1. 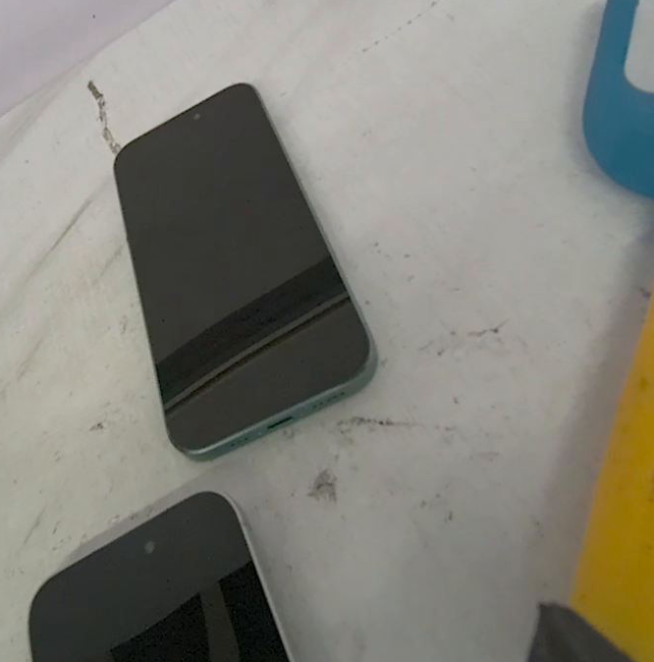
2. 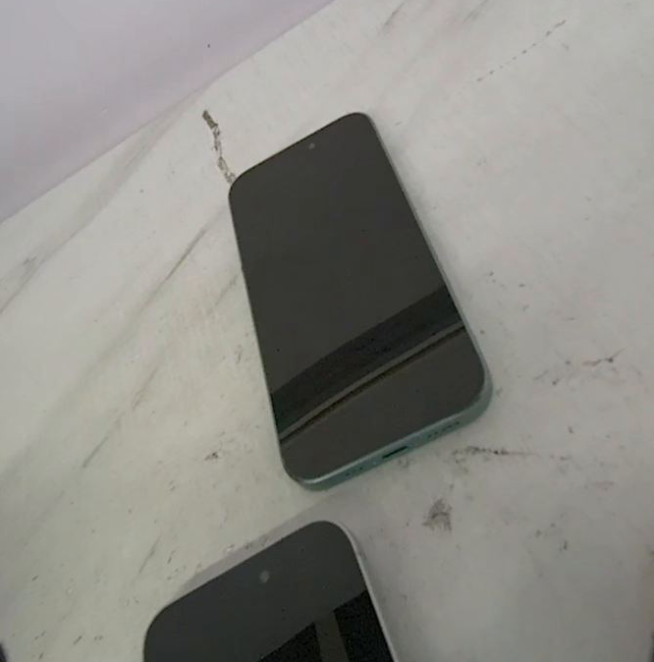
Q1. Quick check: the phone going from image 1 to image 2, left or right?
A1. right

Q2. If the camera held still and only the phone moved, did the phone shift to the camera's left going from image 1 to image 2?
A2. no

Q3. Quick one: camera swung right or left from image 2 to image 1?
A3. right

